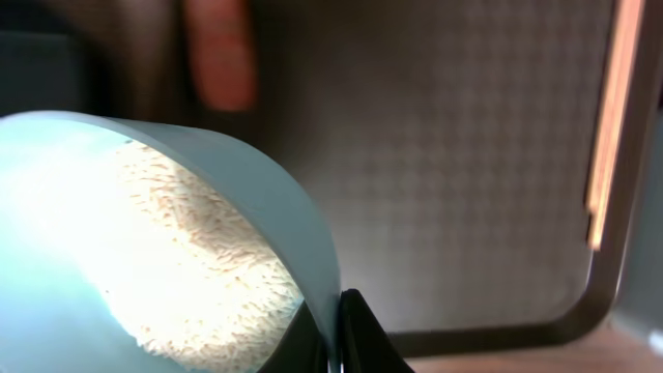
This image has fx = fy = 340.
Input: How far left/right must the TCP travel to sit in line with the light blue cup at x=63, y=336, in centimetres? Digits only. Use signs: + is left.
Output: 10.2
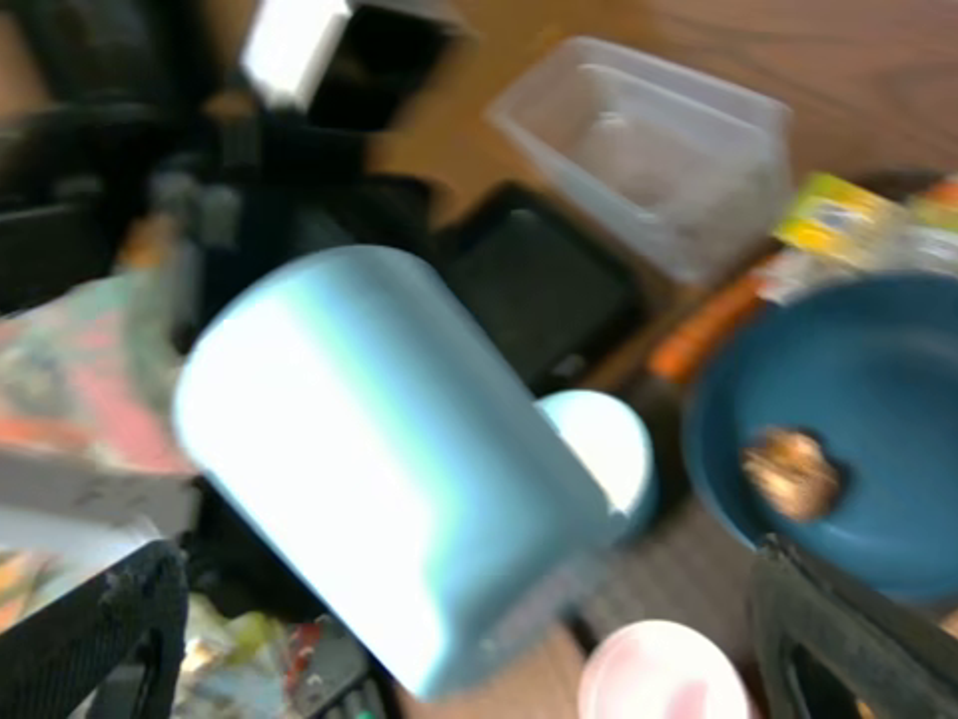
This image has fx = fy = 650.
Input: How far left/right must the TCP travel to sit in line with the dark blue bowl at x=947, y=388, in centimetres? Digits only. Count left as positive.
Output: -28.2
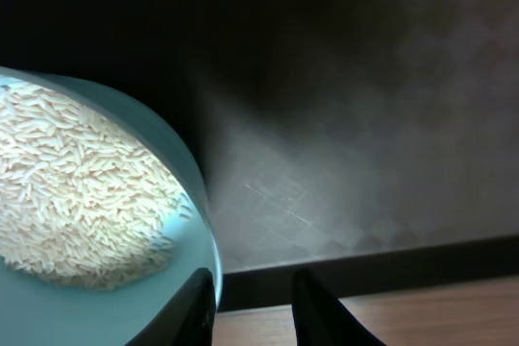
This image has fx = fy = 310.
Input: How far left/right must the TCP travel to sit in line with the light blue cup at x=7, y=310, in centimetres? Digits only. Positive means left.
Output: 10.1
